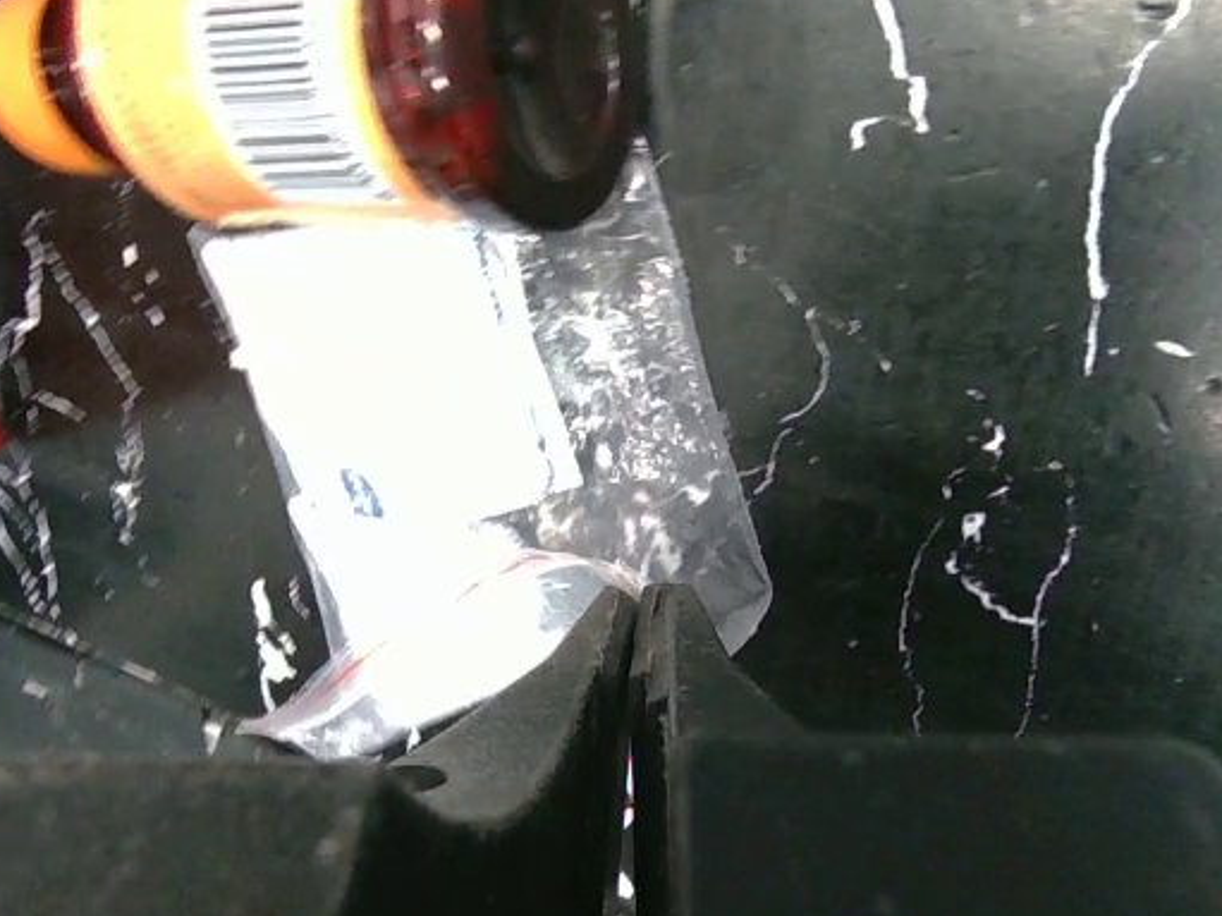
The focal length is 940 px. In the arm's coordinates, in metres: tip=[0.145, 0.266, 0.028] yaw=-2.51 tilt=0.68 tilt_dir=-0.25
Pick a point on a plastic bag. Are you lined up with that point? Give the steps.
Plastic bag: pixel (484, 402)
Where the gripper would land if it went straight down: (681, 565)
Offset right in the image ≈ -0.037 m
Offset up in the image ≈ 0.024 m
Image right, in the arm's axes = (cos(yaw), sin(yaw)) = (cos(-2.51), sin(-2.51)) = (-0.807, -0.590)
Image up, in the arm's axes = (-sin(yaw), cos(yaw)) = (0.590, -0.807)
Move = offset right * image right + offset up * image up = -0.037 * (-0.807, -0.590) + 0.024 * (0.590, -0.807) = (0.044, 0.002) m
New position = tip + move = (0.145, 0.266) + (0.044, 0.002) = (0.189, 0.268) m
Distance to move = sqrt(0.044^2 + 0.002^2) = 0.044 m
Lined up (within 0.02 m)? 0.044 >= 0.02, so no
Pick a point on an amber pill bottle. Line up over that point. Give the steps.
Amber pill bottle: pixel (276, 68)
Where the gripper would land if it went straight down: (681, 565)
Offset right in the image ≈ -0.031 m
Offset up in the image ≈ 0.076 m
Image right, in the arm's axes = (cos(yaw), sin(yaw)) = (cos(-2.51), sin(-2.51)) = (-0.807, -0.590)
Image up, in the arm's axes = (-sin(yaw), cos(yaw)) = (0.590, -0.807)
Move = offset right * image right + offset up * image up = -0.031 * (-0.807, -0.590) + 0.076 * (0.590, -0.807) = (0.070, -0.043) m
New position = tip + move = (0.145, 0.266) + (0.070, -0.043) = (0.215, 0.223) m
Distance to move = sqrt(0.070^2 + (-0.043)^2) = 0.082 m
Lined up to begin with (within 0.02 m)? 0.082 >= 0.02, so no
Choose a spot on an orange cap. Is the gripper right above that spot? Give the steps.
Orange cap: pixel (5, 44)
Where the gripper would land if it went straight down: (681, 565)
Offset right in the image ≈ -0.095 m
Offset up in the image ≈ 0.080 m
Image right, in the arm's axes = (cos(yaw), sin(yaw)) = (cos(-2.51), sin(-2.51)) = (-0.807, -0.590)
Image up, in the arm's axes = (-sin(yaw), cos(yaw)) = (0.590, -0.807)
Move = offset right * image right + offset up * image up = -0.095 * (-0.807, -0.590) + 0.080 * (0.590, -0.807) = (0.124, -0.009) m
New position = tip + move = (0.145, 0.266) + (0.124, -0.009) = (0.269, 0.257) m
Distance to move = sqrt(0.124^2 + (-0.009)^2) = 0.124 m
Lined up (within 0.02 m)? 0.124 >= 0.02, so no
